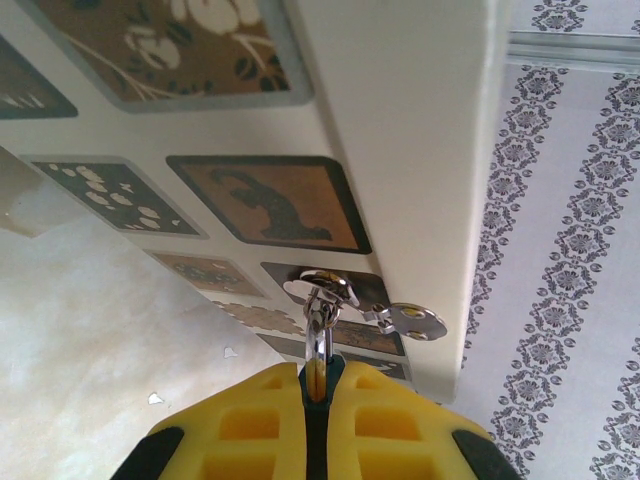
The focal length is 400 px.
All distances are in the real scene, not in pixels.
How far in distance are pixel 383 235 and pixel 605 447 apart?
692mm

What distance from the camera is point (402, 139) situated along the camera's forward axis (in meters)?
0.04

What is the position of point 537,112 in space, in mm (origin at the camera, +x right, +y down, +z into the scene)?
(376, -219, 654)

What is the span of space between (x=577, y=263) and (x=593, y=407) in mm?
209

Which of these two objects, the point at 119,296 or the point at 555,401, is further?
the point at 555,401

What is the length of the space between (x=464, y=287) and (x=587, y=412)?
66.1 cm

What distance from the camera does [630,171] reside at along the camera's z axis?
0.59 m

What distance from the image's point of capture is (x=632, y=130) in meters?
0.59

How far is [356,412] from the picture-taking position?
0.07 metres

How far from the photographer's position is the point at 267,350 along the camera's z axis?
27.5cm

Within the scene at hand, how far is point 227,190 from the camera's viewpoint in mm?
66

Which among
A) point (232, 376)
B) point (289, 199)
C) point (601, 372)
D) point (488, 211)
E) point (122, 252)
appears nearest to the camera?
point (289, 199)

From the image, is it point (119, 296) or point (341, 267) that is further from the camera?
point (119, 296)

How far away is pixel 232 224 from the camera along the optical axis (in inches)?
3.07

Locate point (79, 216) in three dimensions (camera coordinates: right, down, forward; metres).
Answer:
(-0.079, -0.009, 0.131)

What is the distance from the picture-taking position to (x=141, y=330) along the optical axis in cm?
17.0

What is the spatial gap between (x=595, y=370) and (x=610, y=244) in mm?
187

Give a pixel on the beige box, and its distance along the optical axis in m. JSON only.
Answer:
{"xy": [400, 150], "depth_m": 0.046}
